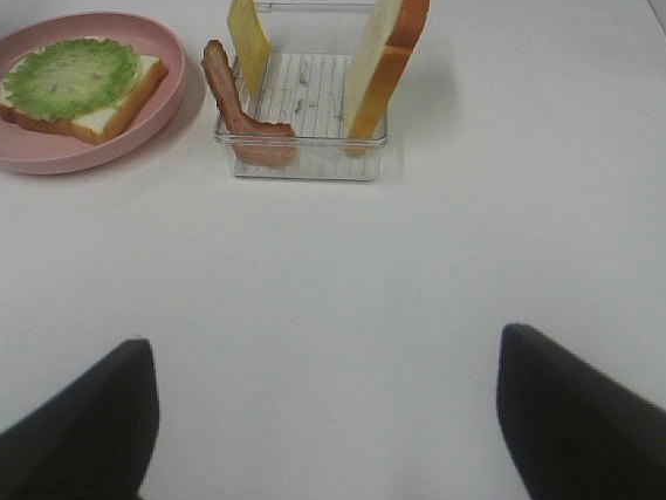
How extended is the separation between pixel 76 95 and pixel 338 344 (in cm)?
31.4

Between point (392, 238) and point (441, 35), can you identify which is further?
point (441, 35)

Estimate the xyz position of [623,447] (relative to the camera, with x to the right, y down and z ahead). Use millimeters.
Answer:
(37, 25, 79)

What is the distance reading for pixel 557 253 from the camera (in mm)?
423

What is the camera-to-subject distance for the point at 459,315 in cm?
39.4

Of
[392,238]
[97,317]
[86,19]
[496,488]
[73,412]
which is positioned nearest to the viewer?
[73,412]

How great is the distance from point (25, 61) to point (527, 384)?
55.5 cm

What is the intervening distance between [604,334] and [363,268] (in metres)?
0.16

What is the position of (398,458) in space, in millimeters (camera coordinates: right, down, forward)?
(37, 117, 340)

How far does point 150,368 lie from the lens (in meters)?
0.12

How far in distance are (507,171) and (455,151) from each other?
0.04 meters

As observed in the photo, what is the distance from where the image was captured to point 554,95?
20.66 inches

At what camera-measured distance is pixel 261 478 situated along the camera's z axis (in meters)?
0.33

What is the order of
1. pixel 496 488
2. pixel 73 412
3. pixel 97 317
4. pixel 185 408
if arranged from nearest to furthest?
pixel 73 412
pixel 496 488
pixel 185 408
pixel 97 317

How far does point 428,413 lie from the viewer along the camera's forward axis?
0.35 m

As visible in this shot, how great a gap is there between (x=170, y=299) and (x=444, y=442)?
20.0cm

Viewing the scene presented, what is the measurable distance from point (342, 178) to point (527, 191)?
144 millimetres

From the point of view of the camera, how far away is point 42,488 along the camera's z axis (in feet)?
0.24

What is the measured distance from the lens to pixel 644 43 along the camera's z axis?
0.57 meters

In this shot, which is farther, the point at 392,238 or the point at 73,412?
the point at 392,238

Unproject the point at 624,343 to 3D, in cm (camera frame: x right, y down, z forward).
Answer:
(18.4, 5.9, 38.1)

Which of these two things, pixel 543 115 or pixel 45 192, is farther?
pixel 543 115

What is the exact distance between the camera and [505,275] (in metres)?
0.41
